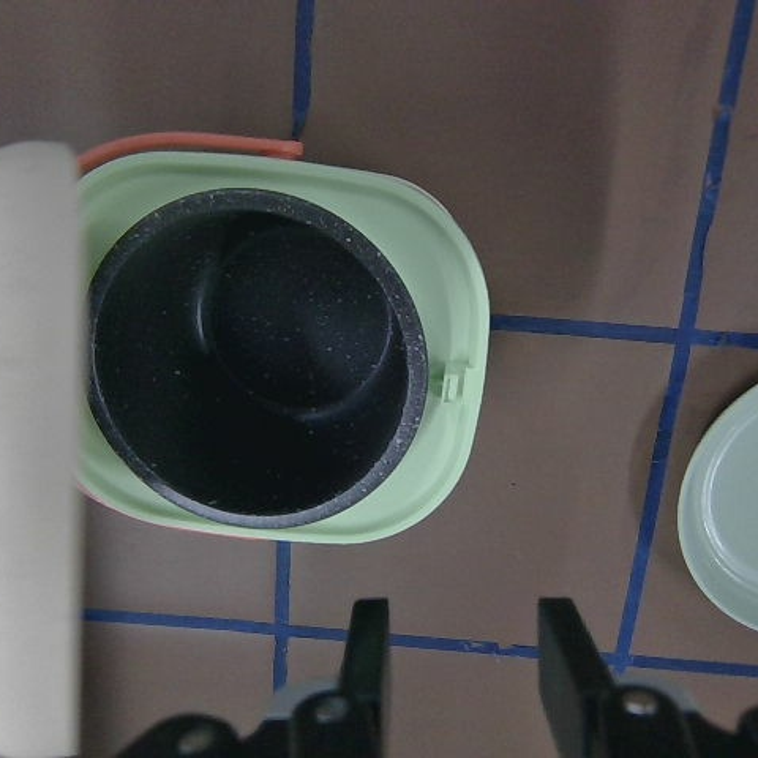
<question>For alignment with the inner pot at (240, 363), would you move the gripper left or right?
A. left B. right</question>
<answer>A. left</answer>
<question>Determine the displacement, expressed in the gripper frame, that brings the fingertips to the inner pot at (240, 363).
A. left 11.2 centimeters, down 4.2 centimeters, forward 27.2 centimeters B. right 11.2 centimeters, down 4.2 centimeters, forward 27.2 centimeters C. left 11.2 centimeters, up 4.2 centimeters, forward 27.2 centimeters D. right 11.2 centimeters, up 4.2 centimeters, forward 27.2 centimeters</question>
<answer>C. left 11.2 centimeters, up 4.2 centimeters, forward 27.2 centimeters</answer>
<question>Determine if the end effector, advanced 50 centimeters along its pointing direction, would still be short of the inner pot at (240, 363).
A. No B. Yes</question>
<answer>A. No</answer>
